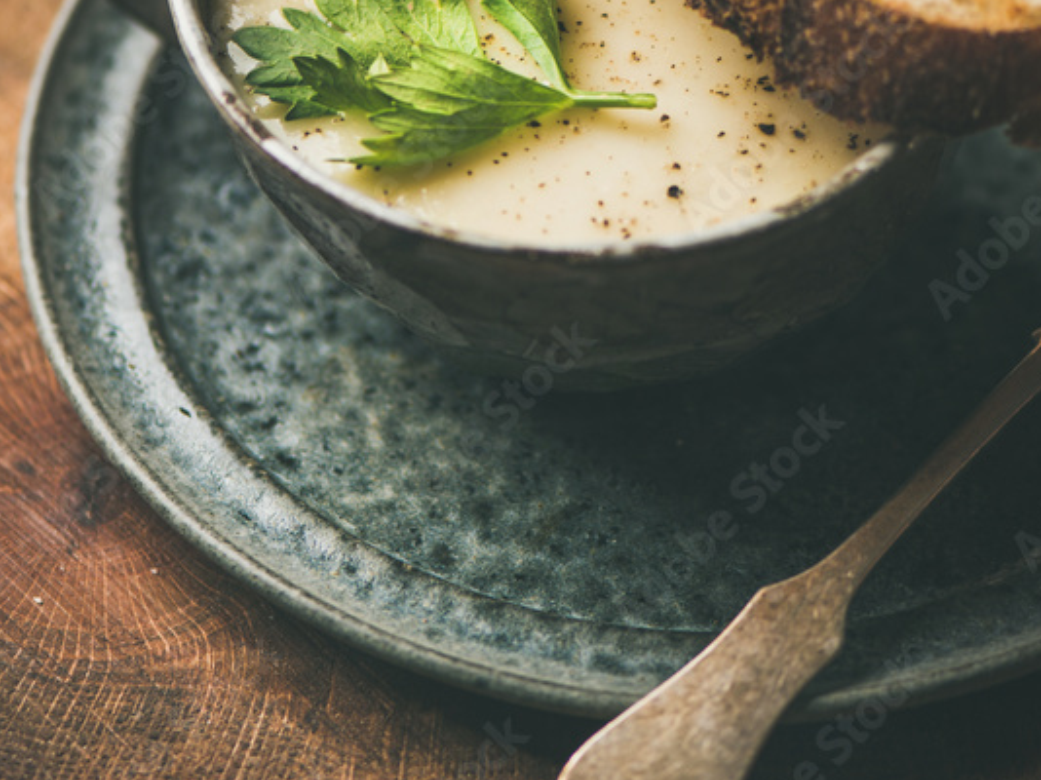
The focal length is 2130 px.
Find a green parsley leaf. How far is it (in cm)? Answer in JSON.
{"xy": [429, 53], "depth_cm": 32.4}
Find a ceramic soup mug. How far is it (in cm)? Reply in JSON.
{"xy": [371, 234], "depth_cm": 30.5}
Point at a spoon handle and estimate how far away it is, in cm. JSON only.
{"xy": [763, 662], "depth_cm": 30.3}
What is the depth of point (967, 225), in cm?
37.0
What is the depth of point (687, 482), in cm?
33.5
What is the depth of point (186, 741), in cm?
32.2
